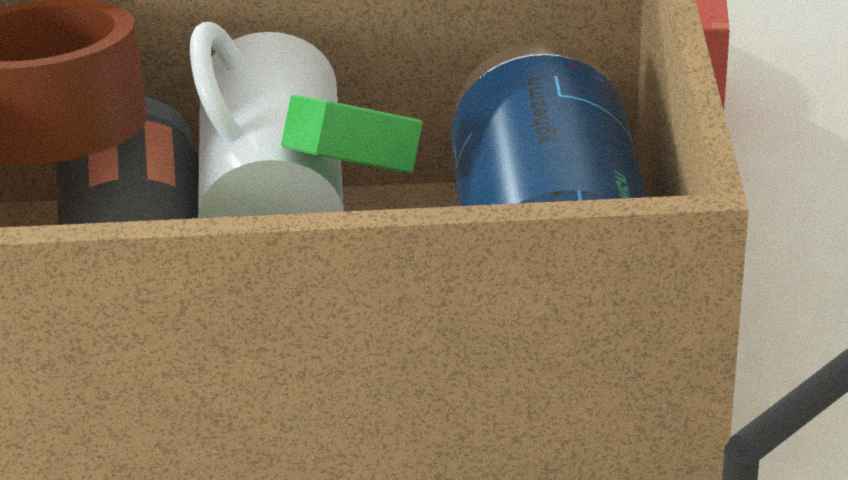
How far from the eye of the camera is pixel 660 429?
117.5 cm

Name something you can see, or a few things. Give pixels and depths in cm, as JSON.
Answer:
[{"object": "block", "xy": [351, 133], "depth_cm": 119.7}]

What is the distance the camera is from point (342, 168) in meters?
1.38

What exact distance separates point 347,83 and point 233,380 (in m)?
0.26

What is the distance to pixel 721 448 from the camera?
46.63 inches

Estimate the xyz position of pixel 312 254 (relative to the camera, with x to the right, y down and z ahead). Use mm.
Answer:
(-47, 6, 1101)

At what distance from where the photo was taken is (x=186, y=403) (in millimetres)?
1149

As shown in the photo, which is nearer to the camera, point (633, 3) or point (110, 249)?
point (110, 249)

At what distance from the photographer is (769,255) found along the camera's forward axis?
4.421 feet

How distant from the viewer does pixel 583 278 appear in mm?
1118

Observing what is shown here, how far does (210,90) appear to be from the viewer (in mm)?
1222

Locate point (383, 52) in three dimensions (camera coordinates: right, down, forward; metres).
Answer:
(-0.021, -0.096, 1.340)

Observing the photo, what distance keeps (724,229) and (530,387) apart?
0.12 m

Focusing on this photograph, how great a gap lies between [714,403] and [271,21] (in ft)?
1.04

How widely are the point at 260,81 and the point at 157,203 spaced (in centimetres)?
7.8

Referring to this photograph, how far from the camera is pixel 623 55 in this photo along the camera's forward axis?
134.9 centimetres

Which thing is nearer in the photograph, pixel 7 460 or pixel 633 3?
pixel 7 460

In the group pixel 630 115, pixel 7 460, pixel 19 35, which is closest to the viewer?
pixel 7 460
